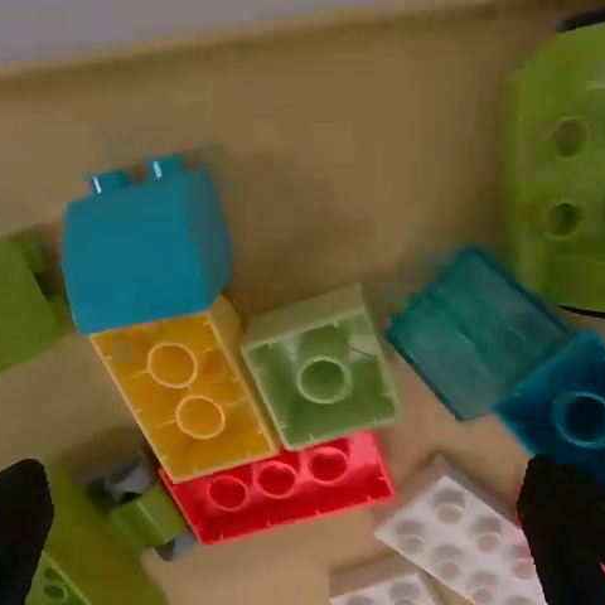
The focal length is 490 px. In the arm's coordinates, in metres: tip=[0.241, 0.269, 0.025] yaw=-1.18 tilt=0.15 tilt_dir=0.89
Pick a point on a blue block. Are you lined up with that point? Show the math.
Blue block: pixel (141, 252)
Going straight down, the gripper lands at: (296, 394)
Offset right in the picture ≈ -0.035 m
Offset up in the picture ≈ 0.039 m
Picture right, in the arm's axes = (cos(yaw), sin(yaw)) = (cos(-1.18), sin(-1.18)) = (0.381, -0.925)
Picture up, in the arm's axes = (-sin(yaw), cos(yaw)) = (0.925, 0.381)
Move = offset right × picture right + offset up × picture up = -0.035 × (0.381, -0.925) + 0.039 × (0.925, 0.381) = (0.023, 0.047) m
New position = tip + move = (0.241, 0.269) + (0.023, 0.047) = (0.264, 0.316) m
Distance to move = √(0.023² + 0.047²) = 0.052 m
Lined up (within 0.02 m)? 0.052 ≥ 0.02, so no
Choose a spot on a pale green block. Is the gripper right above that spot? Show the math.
Pale green block: pixel (324, 371)
Going straight down, the gripper lands at: (296, 394)
Offset right in the picture ≈ 0.008 m
Offset up in the picture ≈ 0.005 m
Picture right, in the arm's axes = (cos(yaw), sin(yaw)) = (cos(-1.18), sin(-1.18)) = (0.381, -0.925)
Picture up, in the arm's axes = (-sin(yaw), cos(yaw)) = (0.925, 0.381)
Move = offset right × picture right + offset up × picture up = 0.008 × (0.381, -0.925) + 0.005 × (0.925, 0.381) = (0.008, -0.005) m
New position = tip + move = (0.241, 0.269) + (0.008, -0.005) = (0.249, 0.264) m
Distance to move = √(0.008² + (-0.005)²) = 0.009 m
Lined up (within 0.02 m)? 0.009 < 0.02, so yes
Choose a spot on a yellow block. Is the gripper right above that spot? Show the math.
Yellow block: pixel (174, 385)
Going straight down, the gripper lands at: (296, 394)
Offset right in the picture ≈ -0.031 m
Offset up in the picture ≈ 0.003 m
Picture right, in the arm's axes = (cos(yaw), sin(yaw)) = (cos(-1.18), sin(-1.18)) = (0.381, -0.925)
Picture up, in the arm's axes = (-sin(yaw), cos(yaw)) = (0.925, 0.381)
Move = offset right × picture right + offset up × picture up = -0.031 × (0.381, -0.925) + 0.003 × (0.925, 0.381) = (-0.009, 0.030) m
New position = tip + move = (0.241, 0.269) + (-0.009, 0.030) = (0.232, 0.299) m
Distance to move = √((-0.009)² + 0.030²) = 0.031 m
Lined up (within 0.02 m)? 0.031 ≥ 0.02, so no
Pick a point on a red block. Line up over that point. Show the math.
Red block: pixel (280, 484)
Going straight down, the gripper lands at: (296, 394)
Offset right in the picture ≈ -0.005 m
Offset up in the picture ≈ -0.039 m
Picture right, in the arm's axes = (cos(yaw), sin(yaw)) = (cos(-1.18), sin(-1.18)) = (0.381, -0.925)
Picture up, in the arm's axes = (-sin(yaw), cos(yaw)) = (0.925, 0.381)
Move = offset right × picture right + offset up × picture up = -0.005 × (0.381, -0.925) + (-0.039) × (0.925, 0.381) = (-0.038, -0.010) m
New position = tip + move = (0.241, 0.269) + (-0.038, -0.010) = (0.203, 0.259) m
Distance to move = √((-0.038)² + (-0.010)²) = 0.039 m
Already lined up (within 0.02 m)? 0.039 ≥ 0.02, so no
